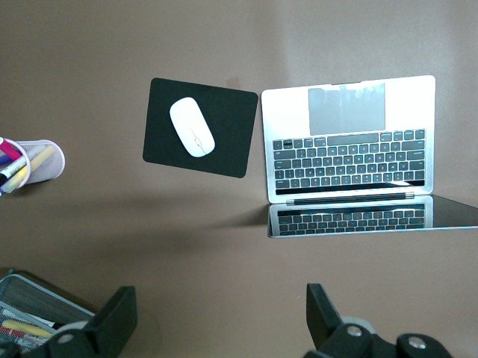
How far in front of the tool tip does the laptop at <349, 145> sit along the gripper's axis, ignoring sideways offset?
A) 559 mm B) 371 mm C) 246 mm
B)
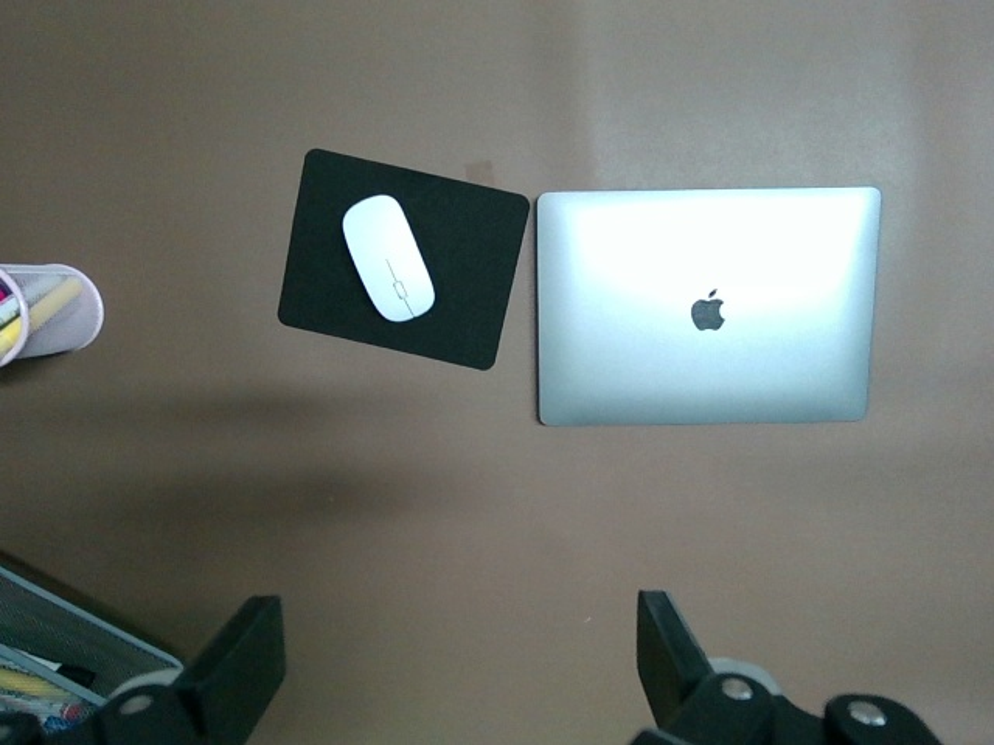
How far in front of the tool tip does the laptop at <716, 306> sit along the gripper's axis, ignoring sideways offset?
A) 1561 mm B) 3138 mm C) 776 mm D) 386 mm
D)
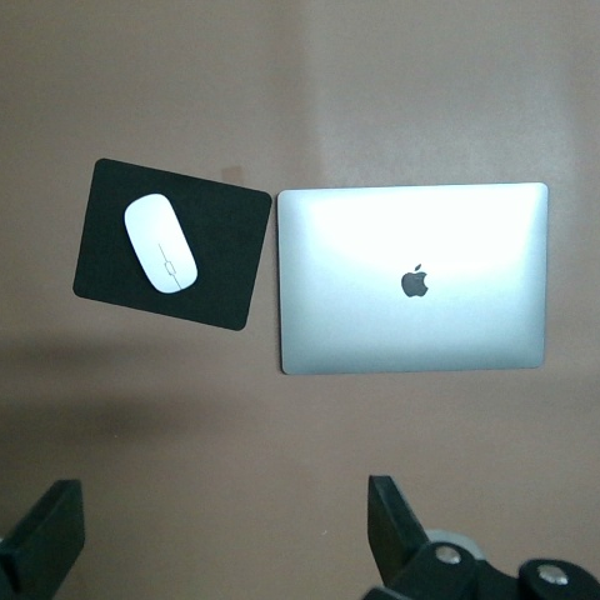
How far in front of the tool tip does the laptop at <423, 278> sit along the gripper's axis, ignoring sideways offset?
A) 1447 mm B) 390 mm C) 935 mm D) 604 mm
B)
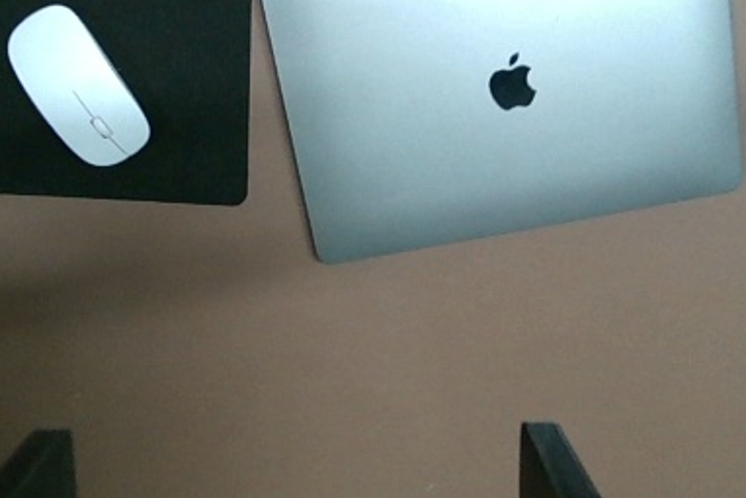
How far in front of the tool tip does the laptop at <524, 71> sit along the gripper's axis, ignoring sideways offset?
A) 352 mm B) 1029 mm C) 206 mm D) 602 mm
A)
